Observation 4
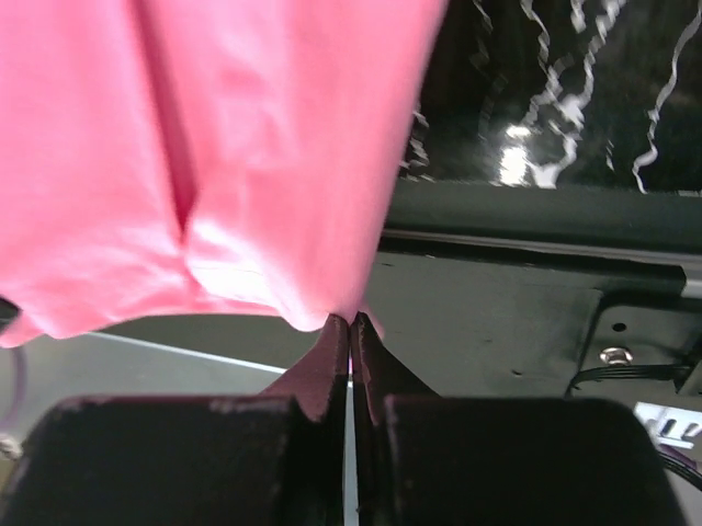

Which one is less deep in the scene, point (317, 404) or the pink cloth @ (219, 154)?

point (317, 404)

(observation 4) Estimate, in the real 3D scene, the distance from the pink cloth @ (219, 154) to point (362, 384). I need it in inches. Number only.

5.4

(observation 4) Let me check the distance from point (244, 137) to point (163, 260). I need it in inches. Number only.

2.8

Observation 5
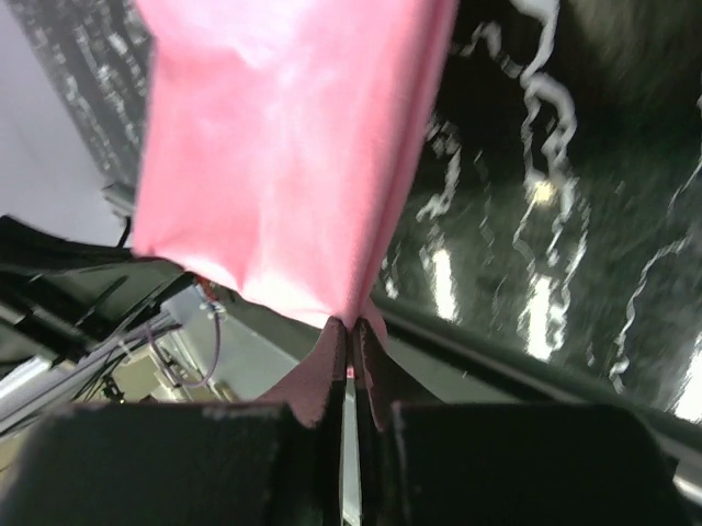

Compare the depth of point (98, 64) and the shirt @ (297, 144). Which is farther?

point (98, 64)

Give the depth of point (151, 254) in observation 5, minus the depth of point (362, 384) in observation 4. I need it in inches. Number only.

7.6

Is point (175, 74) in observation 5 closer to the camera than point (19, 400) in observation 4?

yes

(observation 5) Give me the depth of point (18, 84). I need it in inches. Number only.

24.4

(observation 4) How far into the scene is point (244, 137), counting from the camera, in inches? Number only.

7.1

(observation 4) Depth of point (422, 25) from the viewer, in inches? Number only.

5.6

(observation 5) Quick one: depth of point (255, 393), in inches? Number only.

29.0

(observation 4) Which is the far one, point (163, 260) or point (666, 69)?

point (163, 260)

